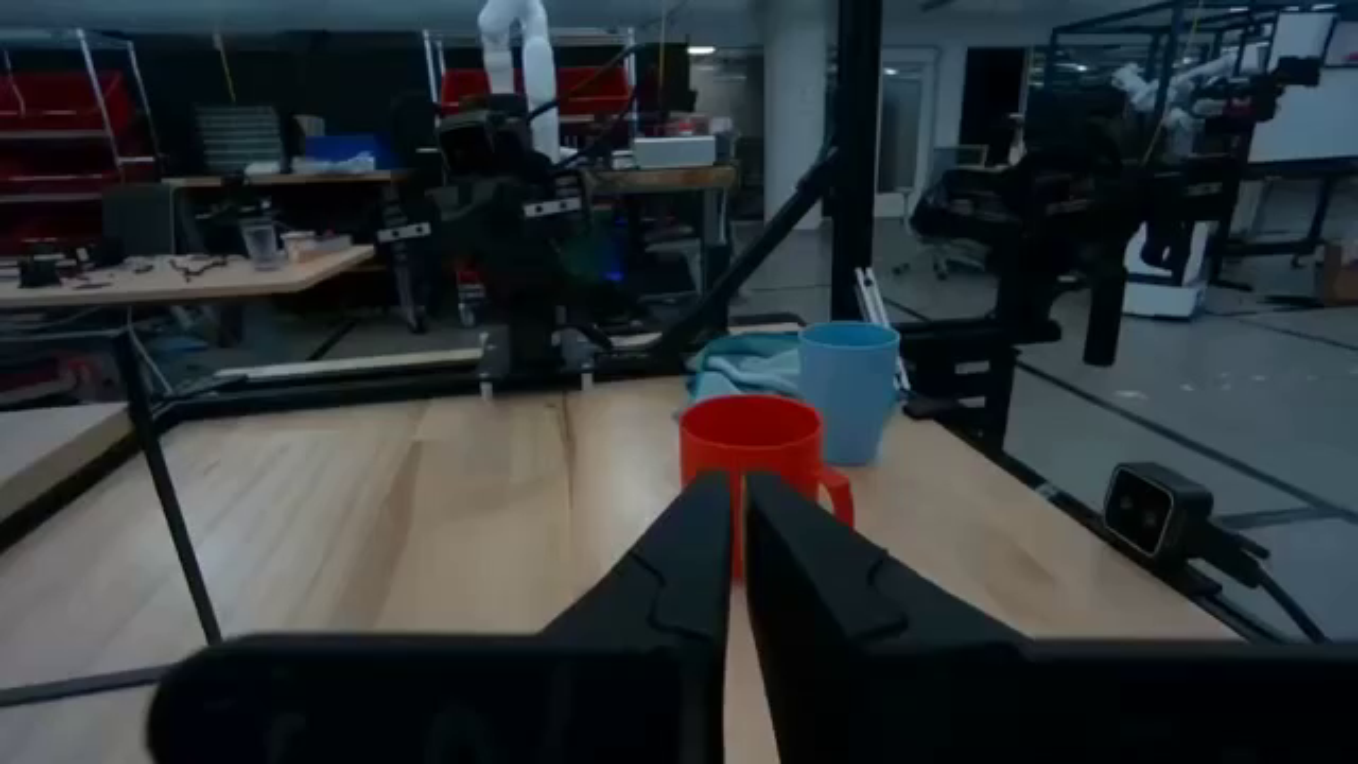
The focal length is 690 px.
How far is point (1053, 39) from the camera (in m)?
4.054
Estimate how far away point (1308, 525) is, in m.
1.881
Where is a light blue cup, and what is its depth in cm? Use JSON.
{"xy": [851, 349], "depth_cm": 50.8}
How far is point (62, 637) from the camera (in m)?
0.381
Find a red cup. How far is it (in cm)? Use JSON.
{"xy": [779, 425], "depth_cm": 44.8}
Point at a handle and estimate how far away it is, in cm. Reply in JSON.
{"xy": [837, 484], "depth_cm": 36.1}
